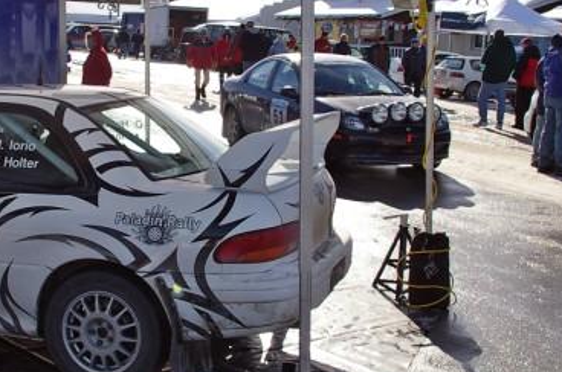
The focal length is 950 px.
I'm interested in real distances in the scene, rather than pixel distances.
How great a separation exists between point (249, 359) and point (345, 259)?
0.83 meters

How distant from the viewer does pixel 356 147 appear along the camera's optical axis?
11.7 m

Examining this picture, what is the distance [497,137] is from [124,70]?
65.7ft

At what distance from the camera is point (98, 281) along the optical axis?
478 cm

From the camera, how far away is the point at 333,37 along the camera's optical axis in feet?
138

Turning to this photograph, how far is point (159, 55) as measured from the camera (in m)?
47.1

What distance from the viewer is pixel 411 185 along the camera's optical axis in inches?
473

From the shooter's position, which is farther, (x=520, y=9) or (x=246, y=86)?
(x=520, y=9)

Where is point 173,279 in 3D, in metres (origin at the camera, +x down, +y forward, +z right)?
(0.46, 4.68, -0.53)

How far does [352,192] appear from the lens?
11300 millimetres

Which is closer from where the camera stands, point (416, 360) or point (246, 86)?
point (416, 360)

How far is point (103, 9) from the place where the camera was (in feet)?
204

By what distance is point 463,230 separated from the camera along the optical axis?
9.41 metres

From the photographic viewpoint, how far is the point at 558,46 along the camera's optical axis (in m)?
12.6

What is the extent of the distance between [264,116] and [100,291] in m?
8.50

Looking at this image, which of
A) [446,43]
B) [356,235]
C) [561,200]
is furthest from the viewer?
[446,43]

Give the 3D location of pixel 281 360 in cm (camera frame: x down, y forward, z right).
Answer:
(104, 569, 0)

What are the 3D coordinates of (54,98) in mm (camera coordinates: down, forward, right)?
(-494, 5239, -1275)

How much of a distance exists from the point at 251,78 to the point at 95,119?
29.2 ft

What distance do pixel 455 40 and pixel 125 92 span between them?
27248 mm

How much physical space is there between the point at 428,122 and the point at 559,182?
6.19 meters

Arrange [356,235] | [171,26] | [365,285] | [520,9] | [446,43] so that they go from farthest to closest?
[171,26] > [446,43] > [520,9] > [356,235] > [365,285]

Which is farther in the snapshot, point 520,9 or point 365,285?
point 520,9
